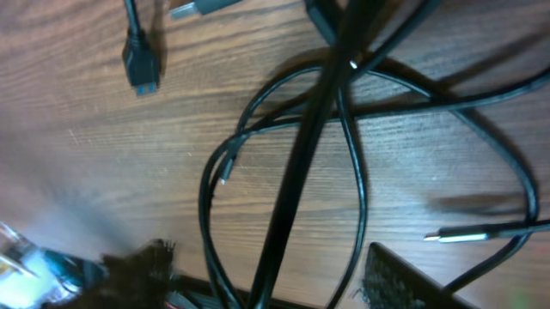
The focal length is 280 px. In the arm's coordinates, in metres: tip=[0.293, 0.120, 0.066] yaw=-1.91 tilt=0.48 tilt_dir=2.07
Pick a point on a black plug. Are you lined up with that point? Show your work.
Black plug: at (140, 57)
Where the gripper would land: (321, 124)
Offset right in the picture: about -0.096 m
Offset up in the picture: about 0.026 m
Picture right, in the arm's axes = (cos(yaw), sin(yaw)) = (cos(-1.91), sin(-1.91)) = (-0.333, -0.943)
Picture up, in the arm's axes = (-sin(yaw), cos(yaw)) = (0.943, -0.333)
Move = offset right * picture right + offset up * picture up = -0.096 * (-0.333, -0.943) + 0.026 * (0.943, -0.333) = (0.056, 0.082) m
Target = tip + move = (0.293, 0.120) + (0.056, 0.082) = (0.349, 0.202) m
Length of the move = sqrt(0.056^2 + 0.082^2) = 0.099 m
Lined up (within 0.02 m)? 0.099 >= 0.02, so no
